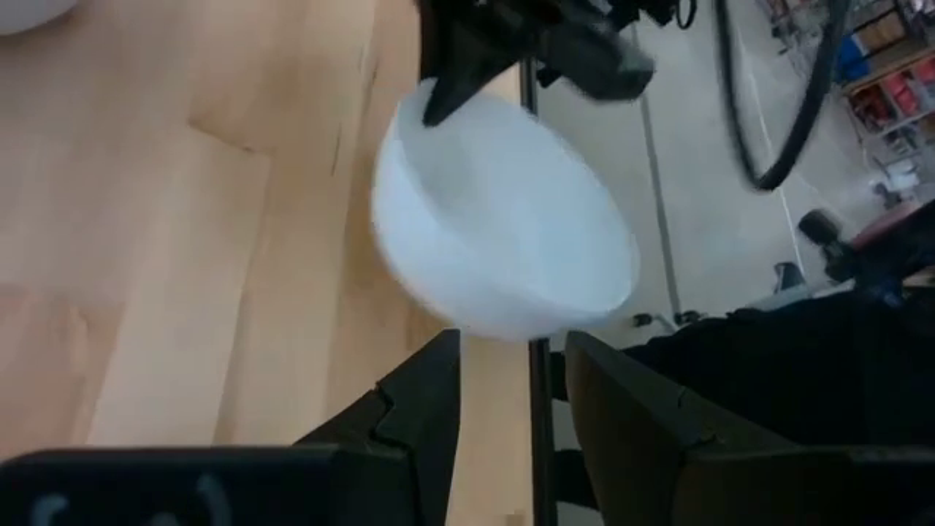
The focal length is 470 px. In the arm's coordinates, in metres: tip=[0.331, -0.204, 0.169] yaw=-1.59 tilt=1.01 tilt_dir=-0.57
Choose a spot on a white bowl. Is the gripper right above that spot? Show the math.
White bowl: pixel (456, 181)
Going straight down, the gripper lands at: (276, 424)
Gap right in the image ≈ 0.069 m
Gap up in the image ≈ 0.145 m
Image right, in the arm's axes = (cos(yaw), sin(yaw)) = (cos(-1.59), sin(-1.59)) = (-0.019, -1.000)
Image up, in the arm's axes = (-sin(yaw), cos(yaw)) = (1.000, -0.019)
Move = gap right · image right + gap up · image up = 0.069 · (-0.019, -1.000) + 0.145 · (1.000, -0.019) = (0.144, -0.072) m
New position = tip + move = (0.331, -0.204) + (0.144, -0.072) = (0.475, -0.276) m
Length of the move = √(0.144² + (-0.072)²) = 0.161 m
Lined up (within 0.02 m)? 0.161 ≥ 0.02, so no
